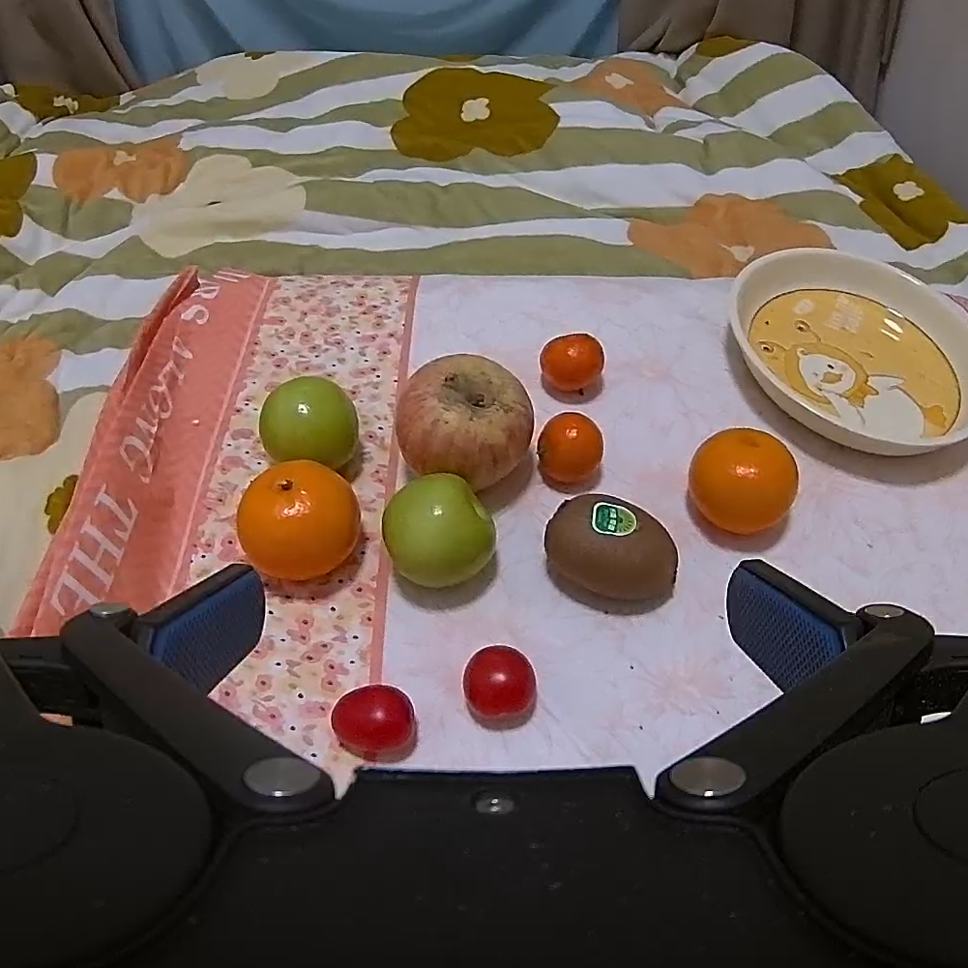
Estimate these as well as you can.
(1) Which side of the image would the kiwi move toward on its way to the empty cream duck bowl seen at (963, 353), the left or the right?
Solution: Right
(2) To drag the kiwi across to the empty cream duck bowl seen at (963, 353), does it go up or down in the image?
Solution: Up
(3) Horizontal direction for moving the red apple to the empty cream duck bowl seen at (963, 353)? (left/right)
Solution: Right
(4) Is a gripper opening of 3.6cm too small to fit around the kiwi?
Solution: Yes
